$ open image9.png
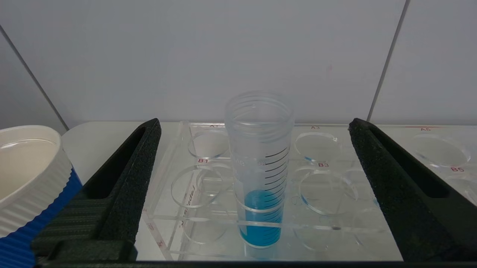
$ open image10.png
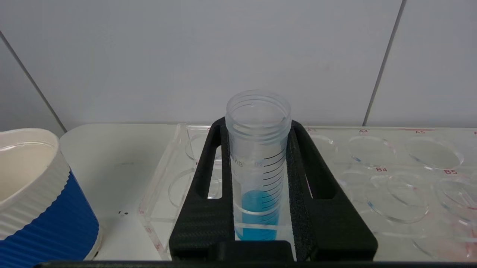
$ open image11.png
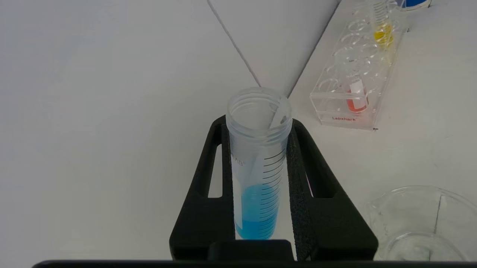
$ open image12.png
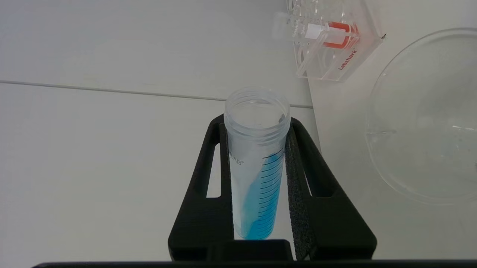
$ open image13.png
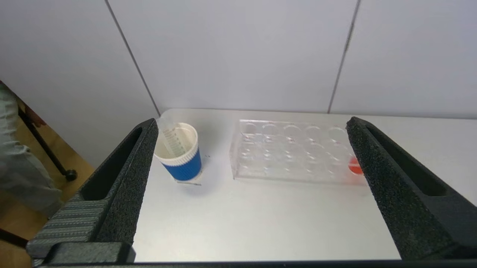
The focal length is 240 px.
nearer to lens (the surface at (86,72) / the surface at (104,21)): surface at (104,21)
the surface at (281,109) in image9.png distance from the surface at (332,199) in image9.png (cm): 12.6
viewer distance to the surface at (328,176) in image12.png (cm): 8.6
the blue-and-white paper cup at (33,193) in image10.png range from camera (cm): 13.9
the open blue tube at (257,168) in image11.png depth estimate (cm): 12.1
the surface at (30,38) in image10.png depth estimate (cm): 27.1
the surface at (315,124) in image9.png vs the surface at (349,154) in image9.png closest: surface at (349,154) in image9.png
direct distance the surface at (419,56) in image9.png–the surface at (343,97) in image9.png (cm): 8.2
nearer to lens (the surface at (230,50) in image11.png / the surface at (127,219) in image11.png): surface at (127,219) in image11.png
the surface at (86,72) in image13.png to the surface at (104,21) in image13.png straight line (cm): 17.4
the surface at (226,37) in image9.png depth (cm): 25.0
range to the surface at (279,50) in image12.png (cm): 52.4
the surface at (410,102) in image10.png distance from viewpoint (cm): 28.4
